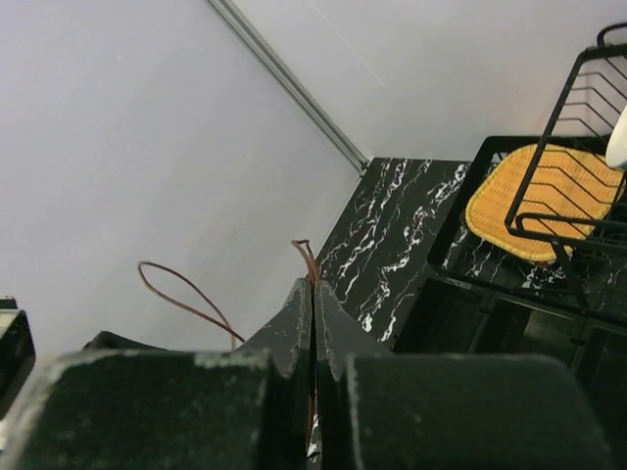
Question: please estimate depth for the spot at pixel (441, 149)
Answer: Estimated at 84 cm.

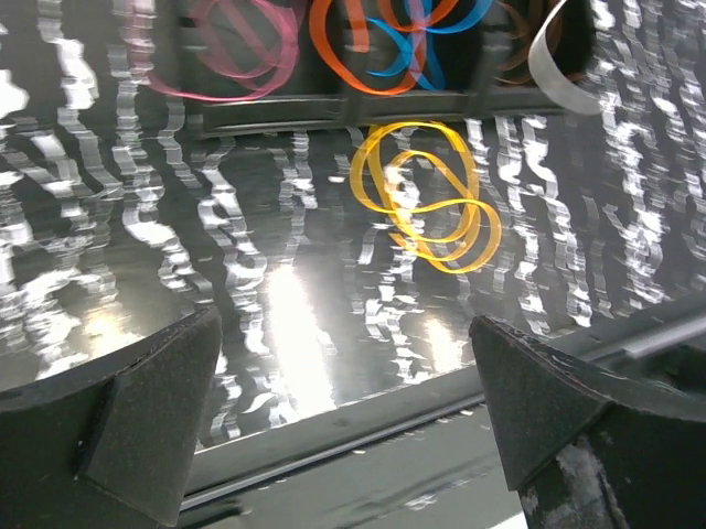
Question: please estimate depth for the spot at pixel (39, 499)
Answer: Estimated at 6 cm.

